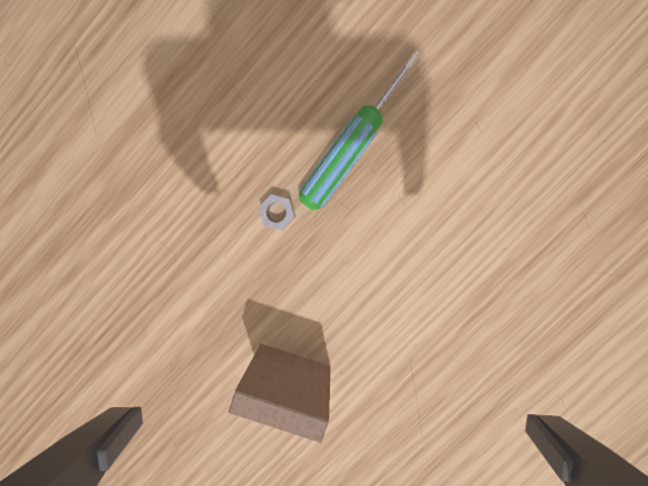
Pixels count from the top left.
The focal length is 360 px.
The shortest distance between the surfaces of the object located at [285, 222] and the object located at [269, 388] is 0.076 metres.
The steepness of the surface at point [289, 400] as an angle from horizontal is 90 deg.
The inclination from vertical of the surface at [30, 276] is 90 deg.
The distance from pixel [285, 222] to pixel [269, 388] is 0.092 metres.
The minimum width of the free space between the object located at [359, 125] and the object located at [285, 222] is 0.005 metres.
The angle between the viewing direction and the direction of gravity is 6 deg.
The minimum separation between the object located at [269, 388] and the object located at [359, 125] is 0.092 metres.
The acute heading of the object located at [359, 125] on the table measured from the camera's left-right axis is 53 deg.
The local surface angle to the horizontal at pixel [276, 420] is 0 deg.
